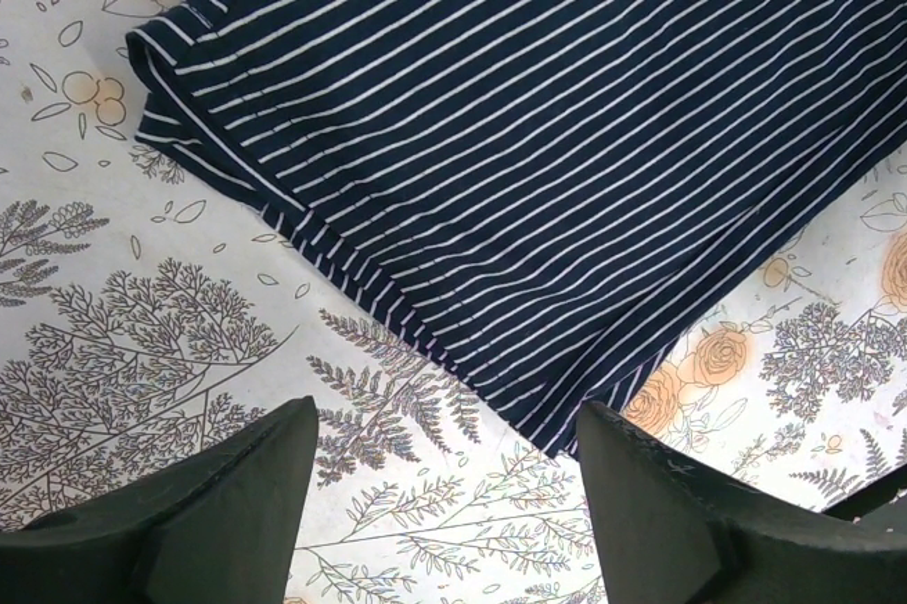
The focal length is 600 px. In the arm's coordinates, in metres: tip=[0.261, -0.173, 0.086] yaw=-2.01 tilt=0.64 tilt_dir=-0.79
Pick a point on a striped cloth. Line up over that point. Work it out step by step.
Striped cloth: at (533, 165)
Going straight down, the gripper lands at: (398, 338)
Offset right in the picture ~ 0.047 m
Offset up in the picture ~ 0.060 m
Picture right, in the arm's axes = (cos(yaw), sin(yaw)) = (cos(-2.01), sin(-2.01)) = (-0.425, -0.905)
Picture up, in the arm's axes = (-sin(yaw), cos(yaw)) = (0.905, -0.425)
Move = offset right * picture right + offset up * picture up = 0.047 * (-0.425, -0.905) + 0.060 * (0.905, -0.425) = (0.034, -0.068) m
Target = tip + move = (0.261, -0.173) + (0.034, -0.068) = (0.295, -0.241) m
Distance to move = sqrt(0.034**2 + (-0.068)**2) = 0.076 m
Lined up to begin with (within 0.02 m)? 0.076 >= 0.02, so no
